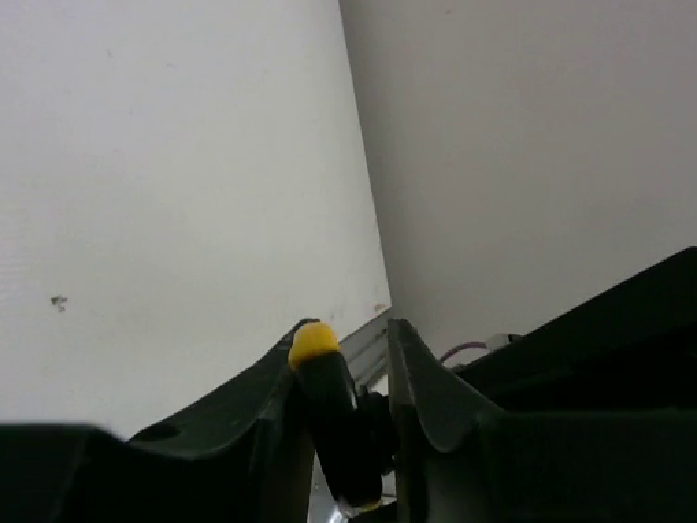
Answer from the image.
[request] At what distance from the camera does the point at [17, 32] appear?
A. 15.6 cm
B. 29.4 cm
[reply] B. 29.4 cm
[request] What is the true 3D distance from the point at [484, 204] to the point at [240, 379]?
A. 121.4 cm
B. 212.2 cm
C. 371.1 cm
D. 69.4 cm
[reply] D. 69.4 cm
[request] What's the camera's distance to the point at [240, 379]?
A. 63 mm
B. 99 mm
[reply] B. 99 mm
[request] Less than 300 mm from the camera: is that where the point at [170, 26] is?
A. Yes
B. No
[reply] B. No
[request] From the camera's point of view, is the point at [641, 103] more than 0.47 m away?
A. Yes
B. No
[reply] A. Yes
